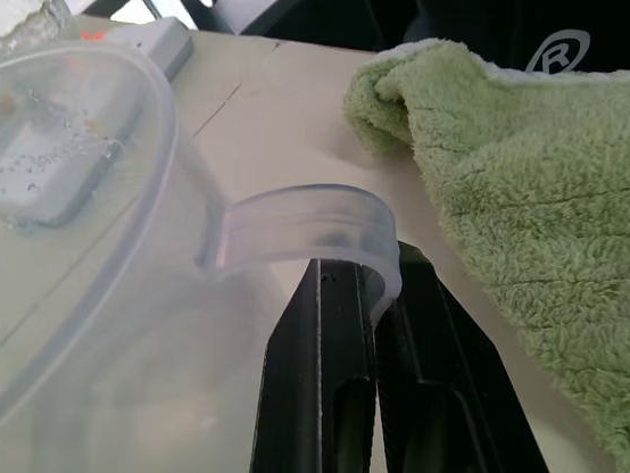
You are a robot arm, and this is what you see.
<question>If I'm looking through this camera, how far away is the point at <420, 278>?</question>
<answer>It's roughly 0.075m from the lens.</answer>
<question>what depth is the point at <628, 405> at</question>
<answer>Estimated at 0.102m.</answer>
<question>Does the point at <563, 340> or the point at <231, 89> sit farther from the camera?</question>
<answer>Probably the point at <231, 89>.</answer>
